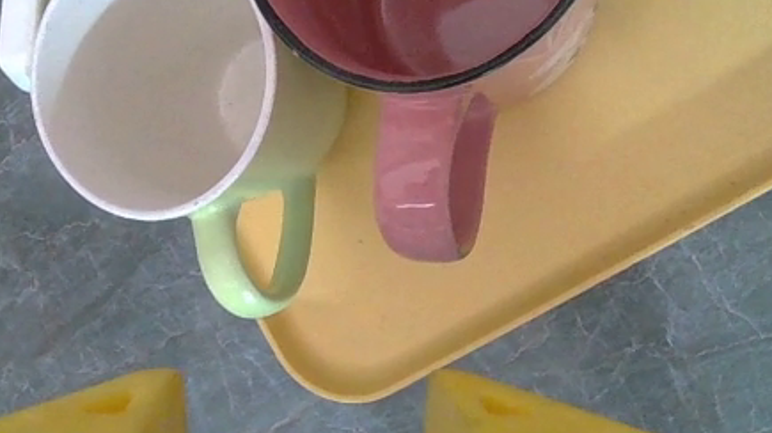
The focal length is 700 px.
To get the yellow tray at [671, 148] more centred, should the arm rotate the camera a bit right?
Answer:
Yes
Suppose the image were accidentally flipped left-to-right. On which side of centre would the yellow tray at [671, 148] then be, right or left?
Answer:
Left
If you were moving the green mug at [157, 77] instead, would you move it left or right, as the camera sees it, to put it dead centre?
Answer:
Right
